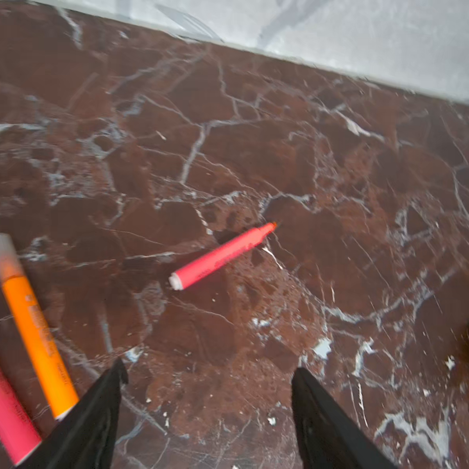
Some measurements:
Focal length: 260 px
The distance from the fingertips to the red pen is 15 cm.
